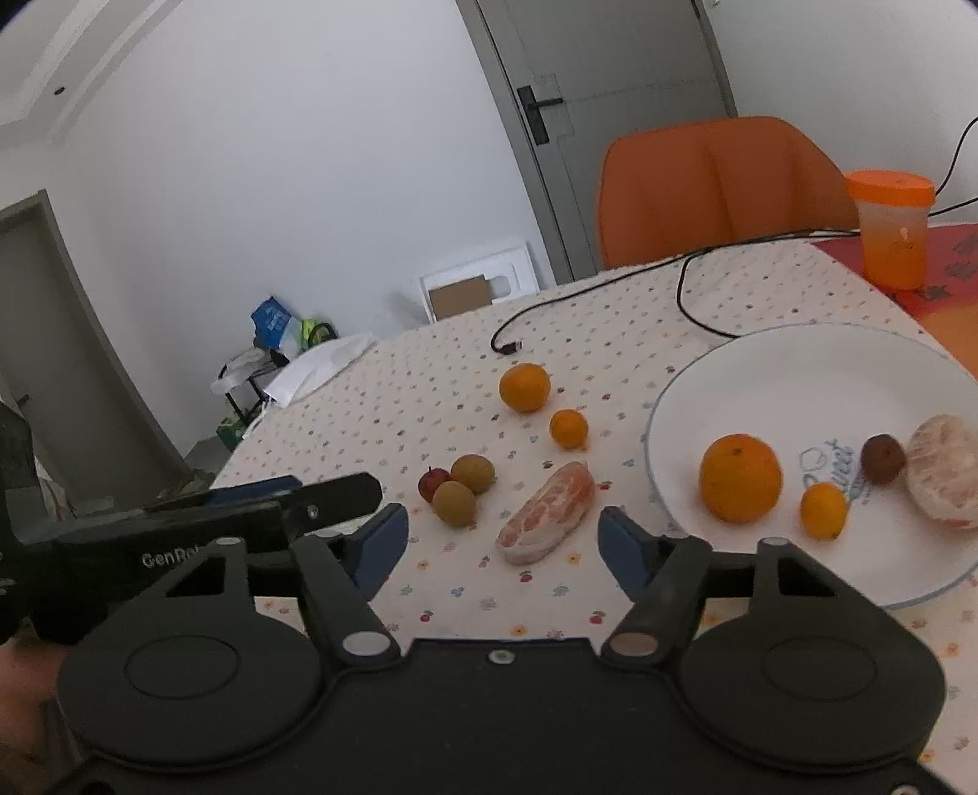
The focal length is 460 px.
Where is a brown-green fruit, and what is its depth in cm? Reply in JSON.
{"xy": [474, 470], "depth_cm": 28.2}
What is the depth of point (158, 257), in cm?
179.0
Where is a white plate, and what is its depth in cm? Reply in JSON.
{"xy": [813, 390], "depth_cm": 23.7}
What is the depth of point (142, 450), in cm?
203.0
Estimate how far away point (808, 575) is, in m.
0.067
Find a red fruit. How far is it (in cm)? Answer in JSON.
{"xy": [433, 479], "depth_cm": 28.8}
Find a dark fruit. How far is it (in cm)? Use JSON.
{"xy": [884, 459], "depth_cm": 16.3}
